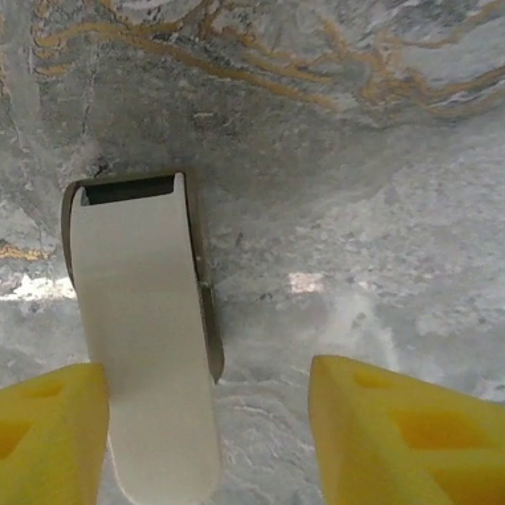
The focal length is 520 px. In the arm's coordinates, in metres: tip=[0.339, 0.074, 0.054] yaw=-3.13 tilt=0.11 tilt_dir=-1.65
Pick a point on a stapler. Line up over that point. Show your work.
Stapler: at (131, 229)
Where the gripper would land: (208, 373)
Gap right in the image ~ -0.013 m
Gap up in the image ~ 0.025 m
Image right, in the arm's axes = (cos(yaw), sin(yaw)) = (cos(-3.13), sin(-3.13)) = (-1.000, -0.012)
Image up, in the arm's axes = (-sin(yaw), cos(yaw)) = (0.012, -1.000)
Move = gap right * image right + gap up * image up = -0.013 * (-1.000, -0.012) + 0.025 * (0.012, -1.000) = (0.013, -0.025) m
Goal = tip + move = (0.339, 0.074) + (0.013, -0.025) = (0.352, 0.049) m
Distance to move = sqrt(0.013**2 + (-0.025)**2) = 0.028 m
Lined up before moving (within 0.02 m)? 0.028 >= 0.02, so no
